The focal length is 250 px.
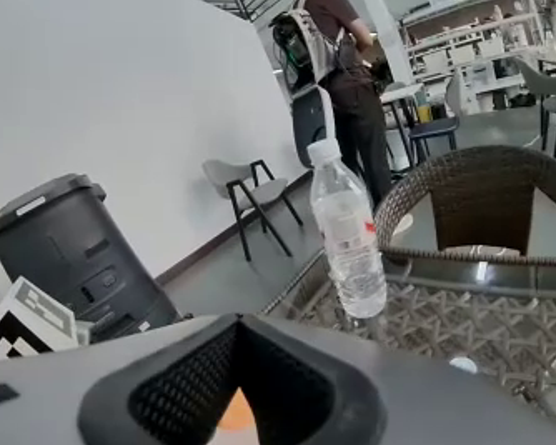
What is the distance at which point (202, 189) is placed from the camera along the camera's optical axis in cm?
202.0

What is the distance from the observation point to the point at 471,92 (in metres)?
2.826

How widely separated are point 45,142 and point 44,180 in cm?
24.9

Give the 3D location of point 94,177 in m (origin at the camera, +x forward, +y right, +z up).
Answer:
(1.387, -1.217, 0.273)

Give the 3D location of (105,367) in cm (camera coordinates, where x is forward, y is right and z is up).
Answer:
(6.2, -5.1, -4.6)

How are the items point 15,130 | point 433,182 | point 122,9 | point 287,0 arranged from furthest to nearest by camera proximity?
point 287,0
point 122,9
point 15,130
point 433,182

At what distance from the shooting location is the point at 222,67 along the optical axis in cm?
205.0

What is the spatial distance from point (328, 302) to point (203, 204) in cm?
181.5

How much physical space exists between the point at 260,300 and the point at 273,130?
1.829 metres

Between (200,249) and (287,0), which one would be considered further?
(287,0)

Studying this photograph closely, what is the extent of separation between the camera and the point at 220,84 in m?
2.058

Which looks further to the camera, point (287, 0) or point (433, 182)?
point (287, 0)

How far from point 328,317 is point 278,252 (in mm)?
1450

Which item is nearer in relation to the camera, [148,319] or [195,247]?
[148,319]

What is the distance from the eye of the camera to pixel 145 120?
5.265 feet

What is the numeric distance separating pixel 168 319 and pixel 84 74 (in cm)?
169.8

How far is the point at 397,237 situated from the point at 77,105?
191.7cm

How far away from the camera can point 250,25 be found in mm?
2256

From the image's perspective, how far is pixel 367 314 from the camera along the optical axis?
0.312 metres

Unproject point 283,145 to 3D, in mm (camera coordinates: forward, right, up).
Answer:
(2697, 75, 841)

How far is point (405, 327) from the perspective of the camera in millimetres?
300

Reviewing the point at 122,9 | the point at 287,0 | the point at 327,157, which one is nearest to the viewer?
the point at 327,157

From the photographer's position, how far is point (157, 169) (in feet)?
5.635
